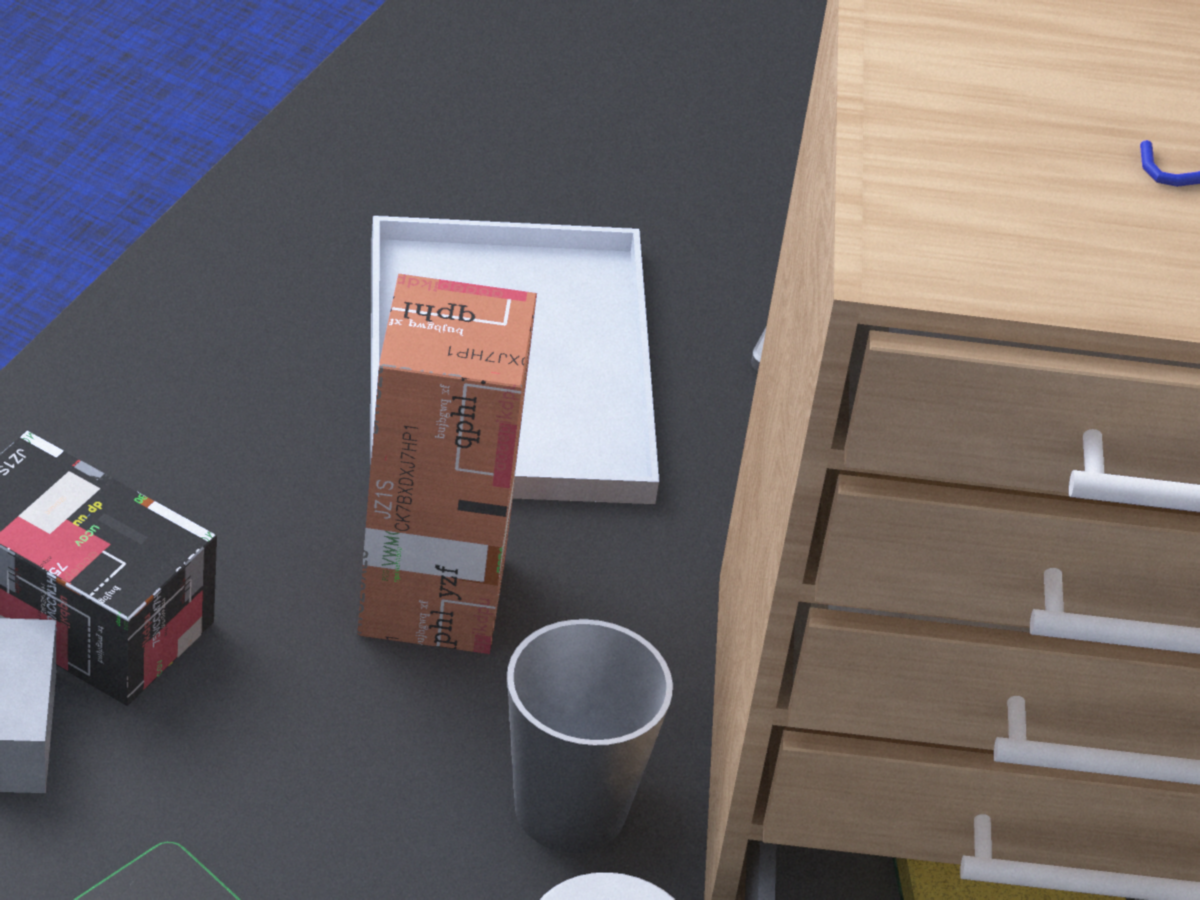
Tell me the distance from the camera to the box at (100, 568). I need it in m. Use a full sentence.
Measured from the camera, the box at (100, 568) is 1.8 m away.

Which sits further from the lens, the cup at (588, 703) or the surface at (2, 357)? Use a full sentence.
Of the surface at (2, 357) and the cup at (588, 703), the one with the larger depth is the surface at (2, 357).

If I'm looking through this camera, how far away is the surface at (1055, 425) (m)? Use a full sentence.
The depth of the surface at (1055, 425) is 1.4 m.

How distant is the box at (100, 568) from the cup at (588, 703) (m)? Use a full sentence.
The actual distance between the cup at (588, 703) and the box at (100, 568) is close to 0.3 m.

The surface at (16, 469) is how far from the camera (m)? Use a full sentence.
The distance between the lens and the surface at (16, 469) is 1.8 m.

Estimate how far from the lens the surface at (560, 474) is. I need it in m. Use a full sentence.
Seen from the camera, the surface at (560, 474) lies at a depth of 1.9 m.

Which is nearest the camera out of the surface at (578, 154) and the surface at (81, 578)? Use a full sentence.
Between the surface at (578, 154) and the surface at (81, 578), the one closer to the camera is the surface at (81, 578).

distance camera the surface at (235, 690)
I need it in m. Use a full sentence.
The z-distance from the camera to the surface at (235, 690) is 1.8 m.

